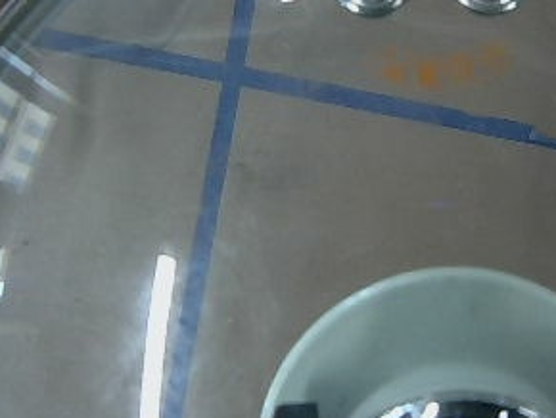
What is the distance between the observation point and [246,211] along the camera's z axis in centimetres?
41.0

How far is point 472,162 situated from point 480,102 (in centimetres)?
3.9

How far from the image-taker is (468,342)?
0.503 ft

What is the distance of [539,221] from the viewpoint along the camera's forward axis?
44.3 centimetres

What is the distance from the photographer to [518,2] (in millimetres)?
254

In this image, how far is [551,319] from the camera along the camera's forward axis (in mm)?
153

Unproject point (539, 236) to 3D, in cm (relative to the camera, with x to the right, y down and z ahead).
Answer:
(13.3, 1.5, 44.3)

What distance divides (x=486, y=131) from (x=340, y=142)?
74 millimetres

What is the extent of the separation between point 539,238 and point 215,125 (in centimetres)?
17.3

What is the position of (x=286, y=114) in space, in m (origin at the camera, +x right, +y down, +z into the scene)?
(0.004, -0.044, 0.414)

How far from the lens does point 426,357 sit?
154mm

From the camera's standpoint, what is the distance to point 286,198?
16.39 inches

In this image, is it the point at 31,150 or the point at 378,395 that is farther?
the point at 31,150

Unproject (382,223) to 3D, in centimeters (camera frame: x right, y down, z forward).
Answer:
(4.9, 0.7, 41.7)

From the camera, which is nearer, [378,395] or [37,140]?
[378,395]

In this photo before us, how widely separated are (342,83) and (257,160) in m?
0.054

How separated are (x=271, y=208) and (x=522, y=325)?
0.265 m

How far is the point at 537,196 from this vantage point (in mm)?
440

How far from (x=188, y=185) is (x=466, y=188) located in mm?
137

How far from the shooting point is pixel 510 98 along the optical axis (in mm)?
372
